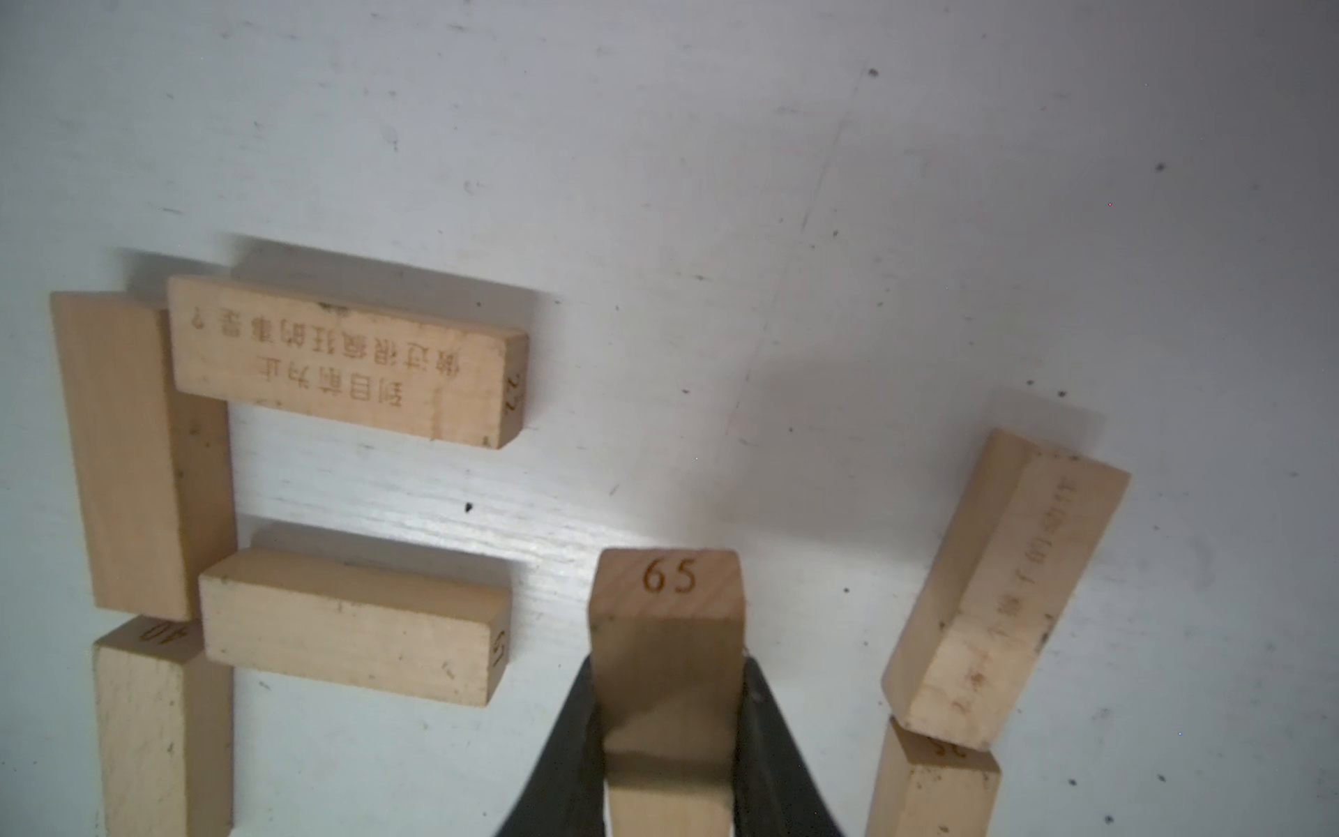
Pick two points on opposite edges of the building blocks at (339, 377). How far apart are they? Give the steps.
Physical size ~ 2.4 cm
Opposite edges: (333, 419), (352, 306)
Size in the image = sqrt((352 - 333)**2 + (419 - 306)**2) = 115 px
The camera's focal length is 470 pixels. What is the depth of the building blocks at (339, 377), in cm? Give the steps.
Distance from the camera = focal length * physical size / size in the image = 470 * 2.4 / 115 = 9.8 cm
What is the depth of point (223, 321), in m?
0.099
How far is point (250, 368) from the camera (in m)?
0.102
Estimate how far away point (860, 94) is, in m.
0.099
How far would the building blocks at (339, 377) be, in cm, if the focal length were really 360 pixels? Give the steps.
Distance from the camera = focal length * physical size / size in the image = 360 * 2.4 / 115 = 7.5 cm
